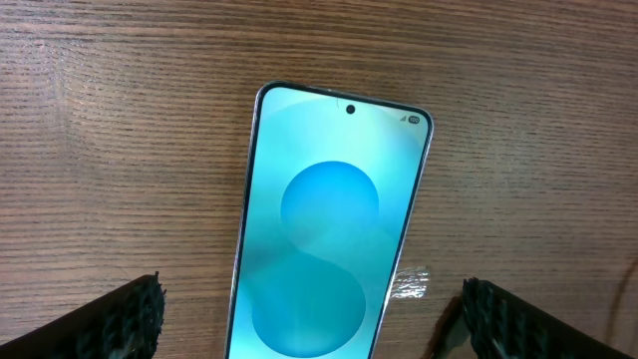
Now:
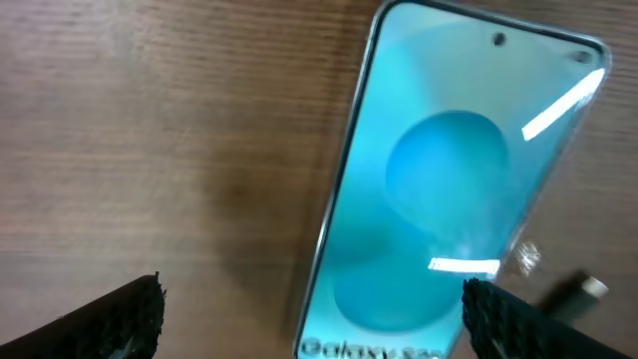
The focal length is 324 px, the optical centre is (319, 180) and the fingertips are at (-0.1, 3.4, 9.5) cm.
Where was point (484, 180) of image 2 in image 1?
[363, 213]
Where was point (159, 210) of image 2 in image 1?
[93, 254]
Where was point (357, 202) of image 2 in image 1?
[261, 236]
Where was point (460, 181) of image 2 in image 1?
[343, 215]
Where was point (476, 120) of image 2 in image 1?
[346, 167]
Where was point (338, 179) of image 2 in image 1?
[244, 215]
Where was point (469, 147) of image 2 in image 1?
[345, 187]
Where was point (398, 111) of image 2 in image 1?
[285, 163]
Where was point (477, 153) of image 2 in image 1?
[352, 191]
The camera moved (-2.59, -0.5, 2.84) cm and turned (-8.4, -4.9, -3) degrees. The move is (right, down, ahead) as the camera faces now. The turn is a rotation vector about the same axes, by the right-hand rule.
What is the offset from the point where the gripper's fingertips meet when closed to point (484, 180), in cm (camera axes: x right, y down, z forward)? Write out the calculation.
Same point in image 1: (363, 213)
Lens distortion: small
Without the rotation = (363, 213) rotated by (8.4, 4.9, 3) degrees = (391, 169)
Disparity in x = 391 - 484 = -93 px
Pixels from centre = 391 - 319 = 72 px
Depth = (focal length · move right - pixels from centre · move ahead) / disparity = (324 · (-2.59) - 72 · 2.84) / (-93) = (-839.16 - 204.48) / (-93) = -1043.64 / (-93) = 11.2 cm
Right of the camera = (x - centre x) · depth / focal length = (484 - 319) · 11.2 / 324 = 5.7 cm
Down from the camera = (y - centre y) · depth / focal length = (180 - 180) · 11.2 / 324 = 0.0 cm
From the fingertips = (right, down, depth) - fingertips = (5.7, 0.0, 11.2) - (-0.1, 3.4, 9.5) = (5.8, -3.4, 1.7) cm
Is that point where the fingertips would close? no
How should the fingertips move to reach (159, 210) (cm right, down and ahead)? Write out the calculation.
Same point in image 1: (93, 254)
Lens distortion: small, but the shift is too small to rely on once the turn is undone
Depth by eye ≈ 11.4 cm
Right of the camera = (x - centre x) · depth / focal length = (159 - 319) · 11.4 / 324 = -5.6 cm
Down from the camera = (y - centre y) · depth / focal length = (210 - 180) · 11.4 / 324 = 1.1 cm
From the fingertips = (right, down, depth) - fingertips = (-5.6, 1.1, 11.4) - (-0.1, 3.4, 9.5) = (-5.5, -2.3, 1.9) cm
Is that point where the fingertips would close? no
